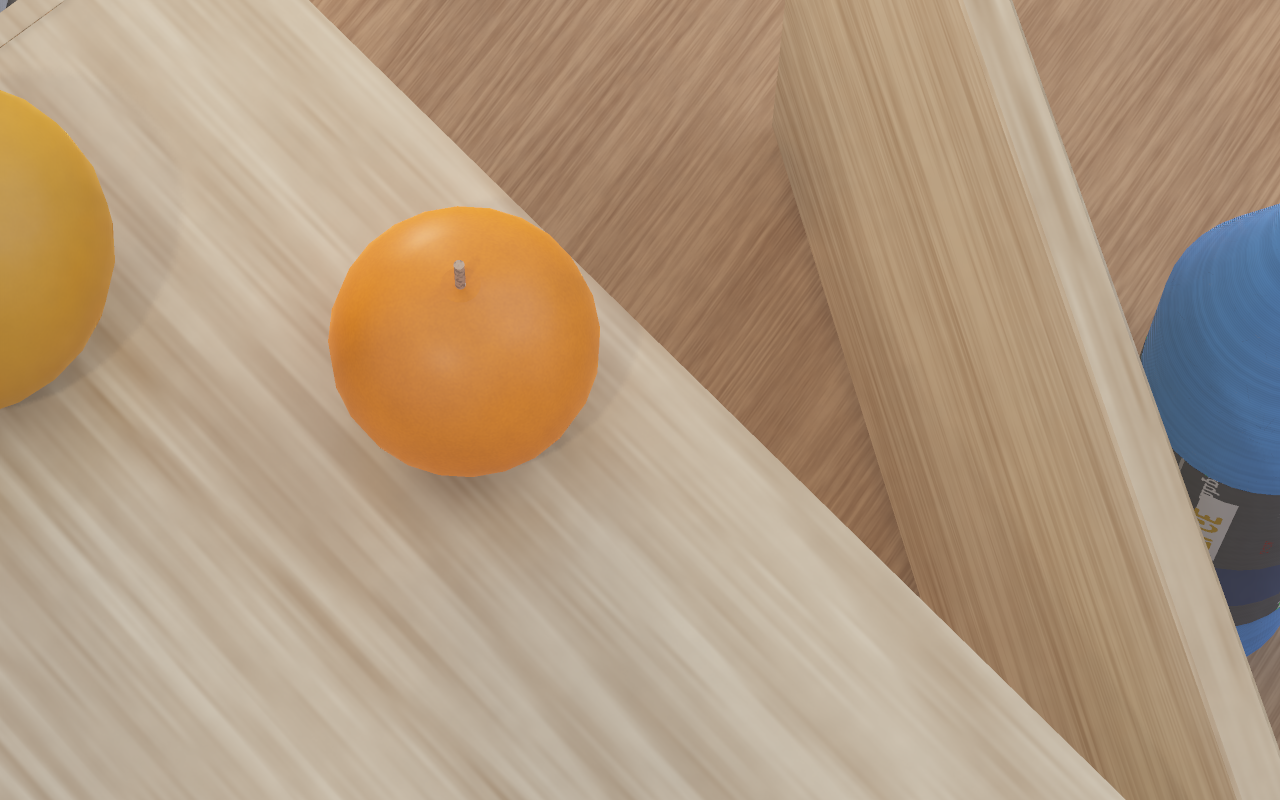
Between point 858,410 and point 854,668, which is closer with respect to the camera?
point 854,668

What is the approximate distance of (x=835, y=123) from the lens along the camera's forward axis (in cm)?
106.5

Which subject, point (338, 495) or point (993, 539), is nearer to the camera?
point (338, 495)

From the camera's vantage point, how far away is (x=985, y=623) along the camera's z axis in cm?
100.9

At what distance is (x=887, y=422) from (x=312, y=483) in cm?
33.1

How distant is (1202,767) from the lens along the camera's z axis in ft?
2.618

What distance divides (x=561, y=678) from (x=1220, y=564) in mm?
303

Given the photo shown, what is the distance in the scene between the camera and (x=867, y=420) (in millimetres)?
1126

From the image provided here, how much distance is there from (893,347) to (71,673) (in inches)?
14.12

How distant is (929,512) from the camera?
1.056 meters

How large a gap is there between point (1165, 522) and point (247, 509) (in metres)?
0.226

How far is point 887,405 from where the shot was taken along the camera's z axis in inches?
42.72

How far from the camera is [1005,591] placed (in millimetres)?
971

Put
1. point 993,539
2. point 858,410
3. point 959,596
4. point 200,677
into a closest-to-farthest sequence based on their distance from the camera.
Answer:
point 200,677 < point 993,539 < point 959,596 < point 858,410

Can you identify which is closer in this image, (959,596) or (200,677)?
(200,677)

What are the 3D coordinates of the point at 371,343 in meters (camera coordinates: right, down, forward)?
(-0.063, -0.013, 0.763)

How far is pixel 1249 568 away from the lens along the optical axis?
101.3 cm

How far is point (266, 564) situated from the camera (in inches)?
31.29

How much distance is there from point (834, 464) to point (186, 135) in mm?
349

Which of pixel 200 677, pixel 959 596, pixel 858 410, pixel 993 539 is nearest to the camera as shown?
pixel 200 677

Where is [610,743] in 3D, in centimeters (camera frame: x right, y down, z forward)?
(-0.7, 8.2, 77.7)

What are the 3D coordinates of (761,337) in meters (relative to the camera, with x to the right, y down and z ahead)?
(0.043, -0.022, 1.147)

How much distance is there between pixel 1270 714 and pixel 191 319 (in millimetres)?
440
